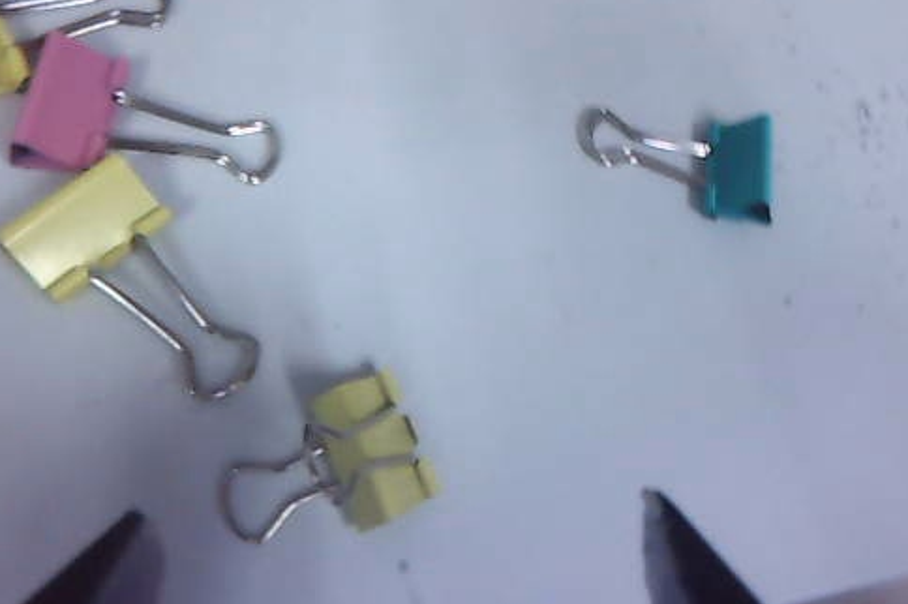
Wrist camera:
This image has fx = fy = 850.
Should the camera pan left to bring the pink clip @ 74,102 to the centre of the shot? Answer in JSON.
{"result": "yes"}
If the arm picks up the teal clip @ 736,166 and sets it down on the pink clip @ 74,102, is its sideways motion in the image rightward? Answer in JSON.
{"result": "no"}
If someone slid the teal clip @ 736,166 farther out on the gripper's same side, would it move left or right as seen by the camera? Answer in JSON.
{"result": "right"}
